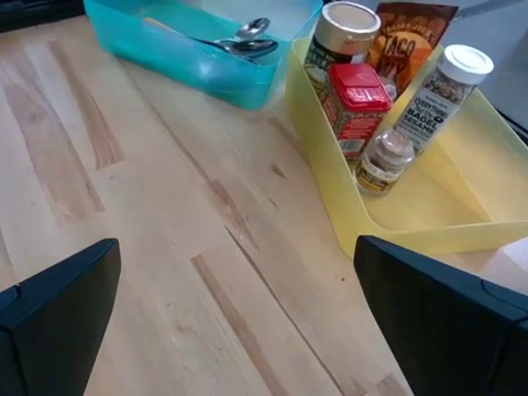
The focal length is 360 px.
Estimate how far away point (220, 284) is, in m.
0.298
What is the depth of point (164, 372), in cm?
25.6
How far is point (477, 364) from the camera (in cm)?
7.0
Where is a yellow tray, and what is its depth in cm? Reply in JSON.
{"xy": [476, 196], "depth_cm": 37.4}
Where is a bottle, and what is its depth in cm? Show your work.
Pixel: (464, 65)
Endpoints: (424, 80), (458, 109)
Span in pixels = √((458 − 424)² + (109 − 80)²) = 45 px
True span ≈ 4.3 cm
Distance = focal length × true span ÷ span in pixels = 360 × 4.3 ÷ 45 = 34.4 cm
